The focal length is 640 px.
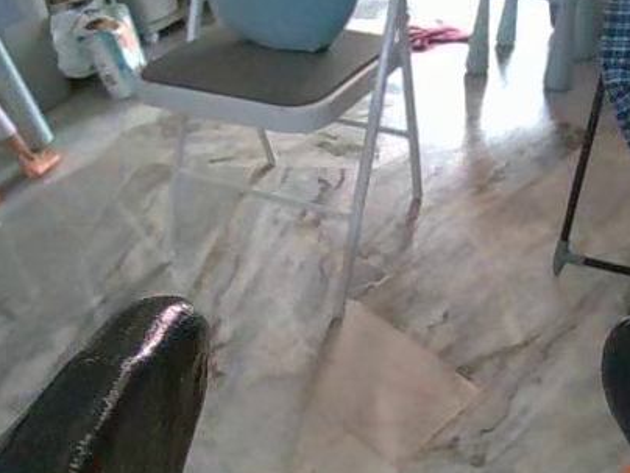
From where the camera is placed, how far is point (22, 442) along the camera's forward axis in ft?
0.213

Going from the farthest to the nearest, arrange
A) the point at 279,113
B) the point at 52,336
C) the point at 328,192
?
the point at 328,192 > the point at 52,336 > the point at 279,113

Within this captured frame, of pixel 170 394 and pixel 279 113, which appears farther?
pixel 279 113

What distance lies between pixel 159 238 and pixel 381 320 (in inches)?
21.49

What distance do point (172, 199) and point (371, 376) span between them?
22.48 inches

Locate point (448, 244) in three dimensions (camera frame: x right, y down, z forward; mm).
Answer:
(282, 18, 1330)

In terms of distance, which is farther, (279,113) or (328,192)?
(328,192)

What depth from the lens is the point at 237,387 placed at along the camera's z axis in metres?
1.088

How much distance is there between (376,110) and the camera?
110.5 centimetres

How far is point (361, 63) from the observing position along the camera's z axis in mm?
1089

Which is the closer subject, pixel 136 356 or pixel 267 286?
pixel 136 356

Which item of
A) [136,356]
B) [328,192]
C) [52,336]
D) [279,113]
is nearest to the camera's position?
[136,356]

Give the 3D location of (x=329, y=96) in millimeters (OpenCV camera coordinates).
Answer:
(25, -213, 1003)

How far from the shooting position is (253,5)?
1132mm

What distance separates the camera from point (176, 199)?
4.457 feet

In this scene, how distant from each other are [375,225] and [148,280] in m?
0.487

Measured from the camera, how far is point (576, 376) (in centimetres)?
103.6

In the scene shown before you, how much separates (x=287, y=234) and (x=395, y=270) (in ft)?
0.857

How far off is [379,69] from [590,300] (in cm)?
58.1

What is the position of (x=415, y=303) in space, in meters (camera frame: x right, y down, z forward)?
(0.194, 0.130, 1.203)

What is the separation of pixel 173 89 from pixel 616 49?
26.21 inches

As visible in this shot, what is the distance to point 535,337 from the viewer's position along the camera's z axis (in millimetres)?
1109

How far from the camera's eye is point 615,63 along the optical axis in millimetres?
719
